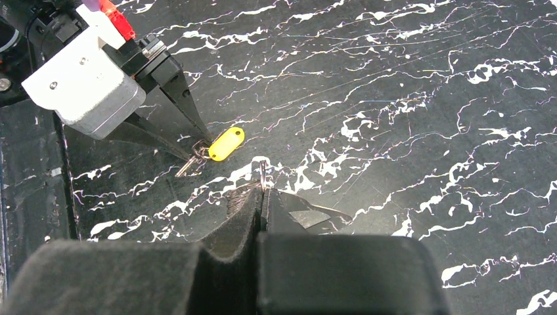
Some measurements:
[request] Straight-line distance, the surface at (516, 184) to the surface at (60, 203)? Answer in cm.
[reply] roughly 51 cm
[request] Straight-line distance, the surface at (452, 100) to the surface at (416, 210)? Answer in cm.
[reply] roughly 16 cm
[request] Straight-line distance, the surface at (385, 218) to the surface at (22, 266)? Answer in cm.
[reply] roughly 38 cm
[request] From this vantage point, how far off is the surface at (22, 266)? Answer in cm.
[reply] roughly 28 cm
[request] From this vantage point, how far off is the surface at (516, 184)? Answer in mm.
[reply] roughly 319 mm
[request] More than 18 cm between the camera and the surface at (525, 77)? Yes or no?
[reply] yes
